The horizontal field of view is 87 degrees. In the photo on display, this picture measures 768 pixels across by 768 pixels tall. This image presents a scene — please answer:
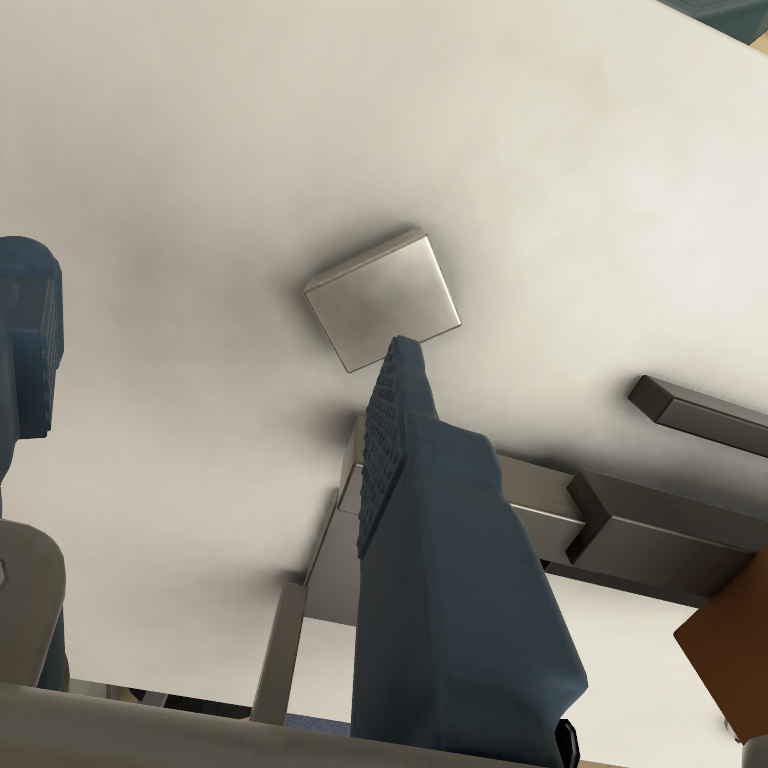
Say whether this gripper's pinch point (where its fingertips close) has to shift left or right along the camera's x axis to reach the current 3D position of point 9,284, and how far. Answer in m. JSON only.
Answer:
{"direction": "left", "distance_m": 0.078}

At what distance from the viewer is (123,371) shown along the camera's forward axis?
22.6 cm

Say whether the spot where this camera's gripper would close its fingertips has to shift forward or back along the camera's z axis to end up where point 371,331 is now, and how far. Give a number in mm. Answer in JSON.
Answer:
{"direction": "forward", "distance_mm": 41}

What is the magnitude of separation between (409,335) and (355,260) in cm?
4.2

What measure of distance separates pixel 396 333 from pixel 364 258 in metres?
0.036

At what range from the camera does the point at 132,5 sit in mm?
155

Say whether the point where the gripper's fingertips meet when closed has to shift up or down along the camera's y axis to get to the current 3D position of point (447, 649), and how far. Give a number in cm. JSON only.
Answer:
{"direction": "down", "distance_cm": 3.3}

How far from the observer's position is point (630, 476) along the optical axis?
0.262 meters

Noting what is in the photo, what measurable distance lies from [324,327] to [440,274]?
0.057 meters

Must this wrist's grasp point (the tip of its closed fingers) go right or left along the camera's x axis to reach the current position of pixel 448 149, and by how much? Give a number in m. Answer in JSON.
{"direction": "right", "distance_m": 0.031}

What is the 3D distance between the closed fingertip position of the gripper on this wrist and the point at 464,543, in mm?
90

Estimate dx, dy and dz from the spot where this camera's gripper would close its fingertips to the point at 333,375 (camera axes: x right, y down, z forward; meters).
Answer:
(-0.026, -0.001, 0.083)

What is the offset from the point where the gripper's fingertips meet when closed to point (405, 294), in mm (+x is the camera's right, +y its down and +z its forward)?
(12, -35, 34)

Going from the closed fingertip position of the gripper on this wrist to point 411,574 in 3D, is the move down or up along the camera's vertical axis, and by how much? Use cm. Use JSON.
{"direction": "down", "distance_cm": 3.1}

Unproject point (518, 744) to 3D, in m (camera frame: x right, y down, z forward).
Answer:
(0.013, 0.035, 0.040)

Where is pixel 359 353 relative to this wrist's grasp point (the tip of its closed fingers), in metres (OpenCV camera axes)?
(-0.009, -0.010, 0.046)

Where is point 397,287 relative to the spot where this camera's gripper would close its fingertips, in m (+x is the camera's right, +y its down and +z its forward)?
(0.008, -0.038, 0.032)

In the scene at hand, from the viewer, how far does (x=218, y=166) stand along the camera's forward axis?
0.180m

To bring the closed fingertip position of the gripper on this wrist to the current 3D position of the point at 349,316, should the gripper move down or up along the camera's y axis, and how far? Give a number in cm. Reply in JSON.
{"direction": "up", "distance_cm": 2.6}

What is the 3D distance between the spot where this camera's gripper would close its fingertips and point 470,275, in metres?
0.089
